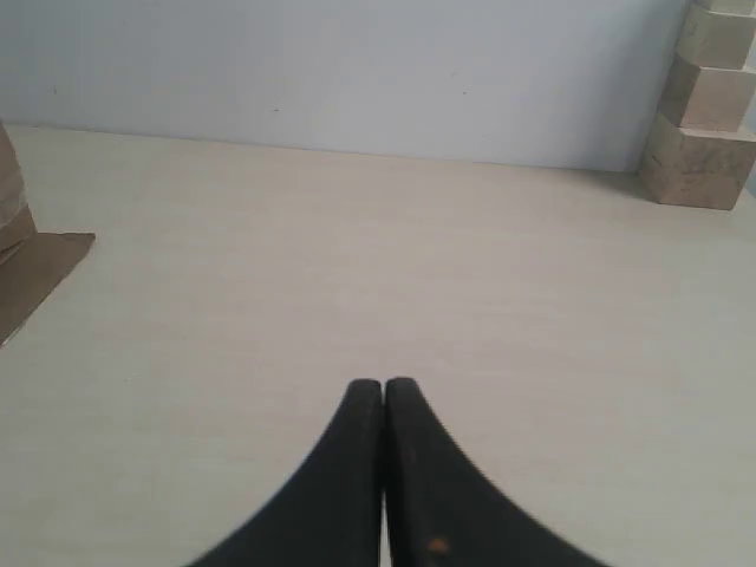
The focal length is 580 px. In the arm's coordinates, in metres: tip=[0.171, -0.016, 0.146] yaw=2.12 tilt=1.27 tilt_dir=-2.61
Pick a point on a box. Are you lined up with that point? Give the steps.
Box: at (38, 260)
Spot straight below the gripper: below the picture
Offset right in the picture ≈ -0.239 m
Offset up in the picture ≈ 0.279 m
Picture right, in the arm's axes = (cos(yaw), sin(yaw)) = (cos(2.12), sin(2.12)) = (-0.522, 0.853)
Picture up, in the arm's axes = (-sin(yaw), cos(yaw)) = (-0.853, -0.522)
Move = offset right · picture right + offset up · picture up = -0.239 · (-0.522, 0.853) + 0.279 · (-0.853, -0.522) = (-0.113, -0.350) m
Target = tip + move = (0.171, -0.016) + (-0.113, -0.350) = (0.058, -0.366) m
Length of the move = √((-0.113)² + (-0.350)²) = 0.368 m
Lined up (within 0.02 m)? 0.368 ≥ 0.02, so no
